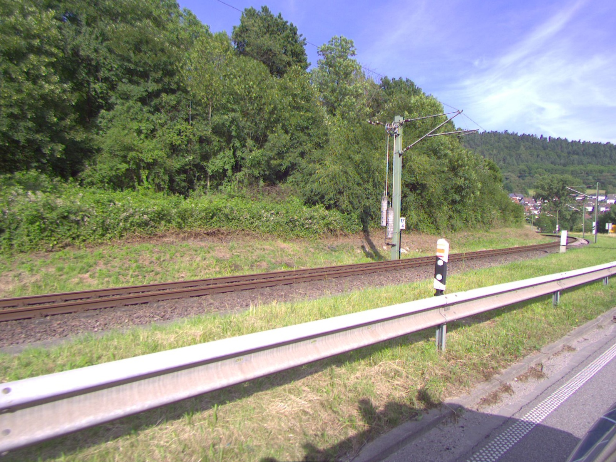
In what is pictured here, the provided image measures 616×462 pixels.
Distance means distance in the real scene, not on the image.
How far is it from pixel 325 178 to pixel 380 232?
19.4ft

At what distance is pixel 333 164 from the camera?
30715 millimetres

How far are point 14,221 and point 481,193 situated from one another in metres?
48.3

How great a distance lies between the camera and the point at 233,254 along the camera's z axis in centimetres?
1737

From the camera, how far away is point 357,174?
30184 millimetres

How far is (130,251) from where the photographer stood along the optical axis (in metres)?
15.0

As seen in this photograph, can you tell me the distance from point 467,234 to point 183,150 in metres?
29.6

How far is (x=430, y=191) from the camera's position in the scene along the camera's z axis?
1366 inches

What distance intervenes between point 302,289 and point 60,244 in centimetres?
1041

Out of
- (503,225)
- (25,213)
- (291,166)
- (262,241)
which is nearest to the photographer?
(25,213)

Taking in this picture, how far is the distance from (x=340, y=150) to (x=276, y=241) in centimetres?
1528

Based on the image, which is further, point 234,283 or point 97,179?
point 97,179

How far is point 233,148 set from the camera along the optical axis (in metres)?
33.1

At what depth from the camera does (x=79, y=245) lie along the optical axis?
48.2ft

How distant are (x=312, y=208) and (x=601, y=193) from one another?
44119 millimetres

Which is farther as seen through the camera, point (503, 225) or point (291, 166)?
point (503, 225)

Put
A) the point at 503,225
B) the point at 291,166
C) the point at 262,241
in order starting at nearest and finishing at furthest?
the point at 262,241
the point at 291,166
the point at 503,225

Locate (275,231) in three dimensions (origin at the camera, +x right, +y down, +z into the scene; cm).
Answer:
(-186, 5, 2208)

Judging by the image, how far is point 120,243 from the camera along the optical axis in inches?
613

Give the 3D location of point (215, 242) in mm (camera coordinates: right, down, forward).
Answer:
(-4469, 544, 18386)

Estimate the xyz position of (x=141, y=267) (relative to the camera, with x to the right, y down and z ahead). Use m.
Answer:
(-6.10, 1.30, 13.98)

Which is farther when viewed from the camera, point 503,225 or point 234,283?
point 503,225

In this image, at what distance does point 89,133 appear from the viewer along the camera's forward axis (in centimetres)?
2852
